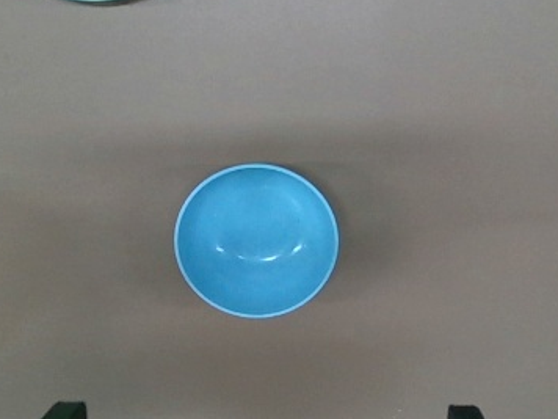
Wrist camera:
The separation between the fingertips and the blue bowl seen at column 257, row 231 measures 15 inches.
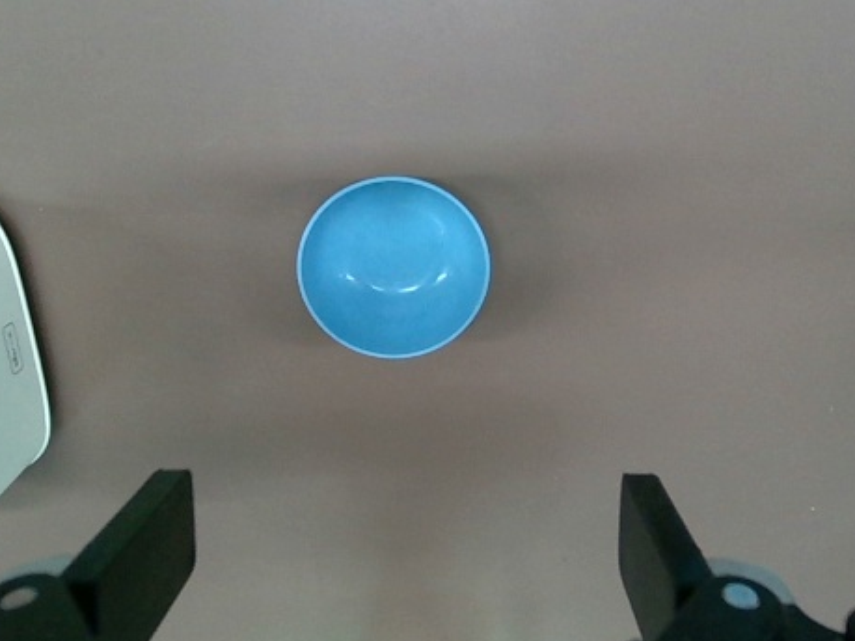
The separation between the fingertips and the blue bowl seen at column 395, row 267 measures 15 inches.
